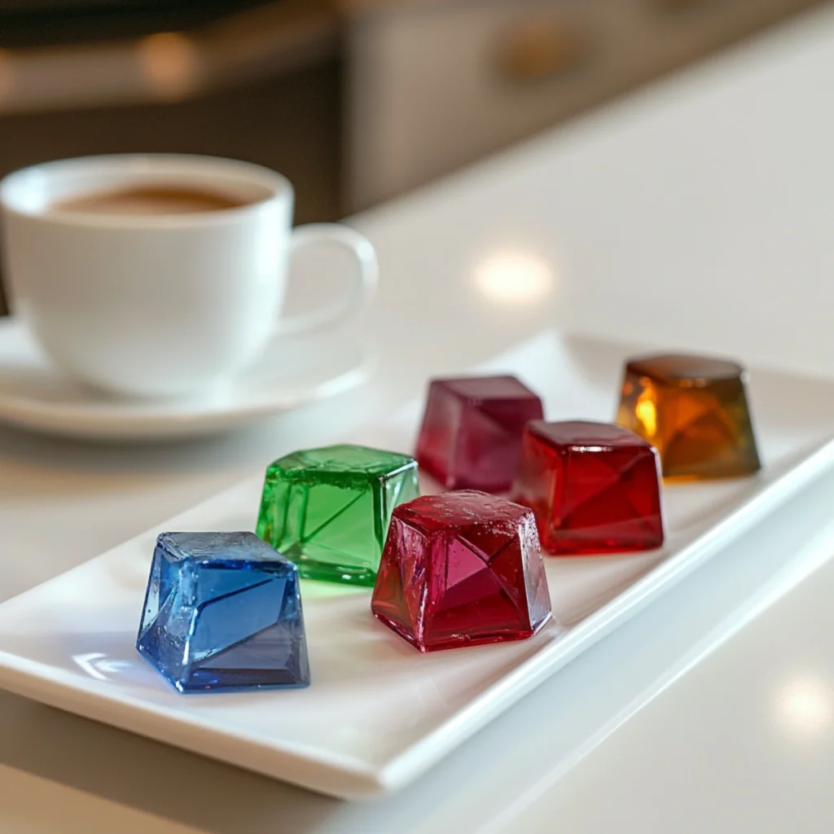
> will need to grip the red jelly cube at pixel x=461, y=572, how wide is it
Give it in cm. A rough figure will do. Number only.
3
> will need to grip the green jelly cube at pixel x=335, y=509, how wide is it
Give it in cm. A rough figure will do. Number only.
3
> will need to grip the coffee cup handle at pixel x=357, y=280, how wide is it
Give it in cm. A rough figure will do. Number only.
3
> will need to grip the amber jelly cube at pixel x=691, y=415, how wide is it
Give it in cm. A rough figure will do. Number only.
3
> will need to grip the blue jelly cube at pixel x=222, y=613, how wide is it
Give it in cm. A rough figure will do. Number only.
3
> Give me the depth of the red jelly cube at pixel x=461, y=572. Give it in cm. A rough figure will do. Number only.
38
